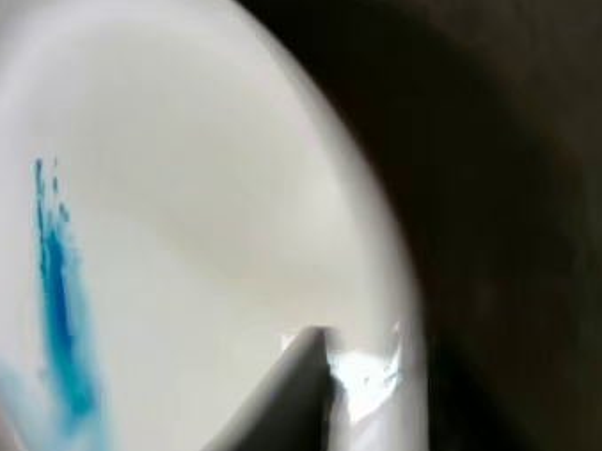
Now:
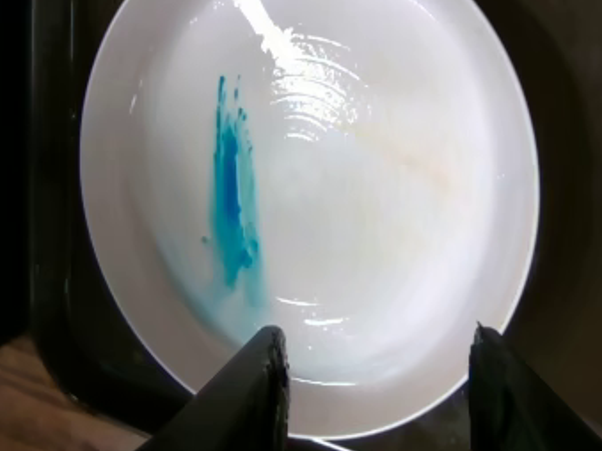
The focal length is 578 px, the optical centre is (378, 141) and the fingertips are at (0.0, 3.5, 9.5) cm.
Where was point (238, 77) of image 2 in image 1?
[56, 161]
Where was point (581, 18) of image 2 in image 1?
[493, 58]
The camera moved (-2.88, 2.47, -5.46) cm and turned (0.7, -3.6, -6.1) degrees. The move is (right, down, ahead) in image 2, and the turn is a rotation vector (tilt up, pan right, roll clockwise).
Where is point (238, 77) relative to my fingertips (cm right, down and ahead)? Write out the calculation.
In image 1: (56, 161)
Lens distortion: small
With the camera's turn undone = (56, 161) rotated by (-0.7, 3.6, 6.1) degrees = (101, 136)
Shift in x = 101 − 238 = -137 px
Pixels from centre = 101 − 378 = -277 px
Depth = (focal length × move right − pixels from centre × move ahead) / shift = (578 × (-2.88) − (-277) × (-5.46)) / (-137) = (-1664.64 − 1512.42) / (-137) = -3177.06 / (-137) = 23.2 cm
Right of the camera = (x − centre x) × depth / focal length = (238 − 378) × 23.2 / 578 = -5.6 cm
Down from the camera = (y − centre y) × depth / focal length = (77 − 141) × 23.2 / 578 = -2.6 cm
Offset = (right, down, depth) − fingertips = (-5.6, -2.6, 23.2) − (0.0, 3.5, 9.5) = (-5.6, -6.1, 13.7) cm
If I closed now, would that point be between the fingertips? no
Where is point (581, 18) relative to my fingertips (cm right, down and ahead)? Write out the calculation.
In image 1: (493, 58)
Lens distortion: small
With the camera's turn undone = (493, 58) rotated by (-0.7, 3.6, 6.1) degrees = (539, 79)
Shift in y = 79 − 18 = 61 px
Pixels from centre = 79 − 141 = -62 px
Depth = (focal length × move down − pixels from centre × move ahead) / shift = (578 × 2.47 − (-62) × (-5.46)) / 61 = (1427.66 − 338.52) / 61 = 1089.14 / 61 = 17.9 cm
Right of the camera = (x − centre x) × depth / focal length = (581 − 378) × 17.9 / 578 = 6.3 cm
Down from the camera = (y − centre y) × depth / focal length = (18 − 141) × 17.9 / 578 = -3.8 cm
Offset = (right, down, depth) − fingertips = (6.3, -3.8, 17.9) − (0.0, 3.5, 9.5) = (6.3, -7.3, 8.4) cm
If I closed now, would that point be between the fingertips? no
